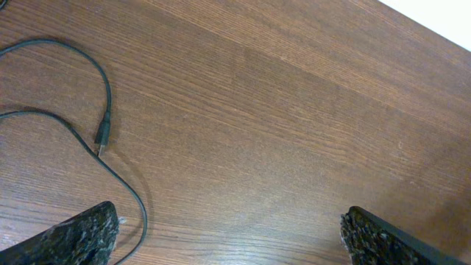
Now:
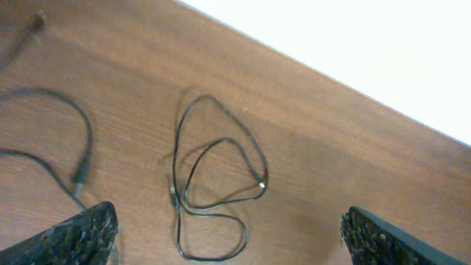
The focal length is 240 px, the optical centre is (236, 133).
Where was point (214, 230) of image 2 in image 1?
[242, 193]
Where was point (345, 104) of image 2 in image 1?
[405, 51]
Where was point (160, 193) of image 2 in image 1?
[185, 154]
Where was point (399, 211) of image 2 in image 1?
[446, 178]
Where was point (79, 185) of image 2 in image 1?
[102, 147]
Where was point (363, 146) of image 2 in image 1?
[417, 104]
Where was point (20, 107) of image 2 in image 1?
[30, 59]
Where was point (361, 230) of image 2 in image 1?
on the gripper
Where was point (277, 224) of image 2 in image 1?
[308, 188]
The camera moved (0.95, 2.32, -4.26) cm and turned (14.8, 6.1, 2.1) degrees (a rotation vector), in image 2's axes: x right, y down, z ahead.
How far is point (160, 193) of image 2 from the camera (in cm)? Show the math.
Same point in image 1: (185, 154)
Lens distortion: small
Without the rotation = (185, 154) rotated by (-14.8, -6.1, -2.1) degrees = (156, 224)
Disparity in y = 224 − 193 = 31 px
Pixels from centre = 224 − 133 = 91 px
Depth = (focal length × move down − pixels from centre × move ahead) / disparity = (240 × 2.32 − 91 × (-4.26)) / 31 = (556.8 − (-387.66)) / 31 = 944.46 / 31 = 30.5 cm
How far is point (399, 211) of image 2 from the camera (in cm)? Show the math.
Same point in image 1: (446, 178)
Lens distortion: small
Without the rotation = (446, 178) rotated by (-14.8, -6.1, -2.1) degrees = (421, 232)
Disparity in x = 421 − 399 = 22 px
Pixels from centre = 421 − 236 = 185 px
Depth = (focal length × move right − pixels from centre × move ahead) / disparity = (240 × 0.95 − 185 × (-4.26)) / 22 = (228 − (-788.1)) / 22 = 1016.1 / 22 = 46.2 cm
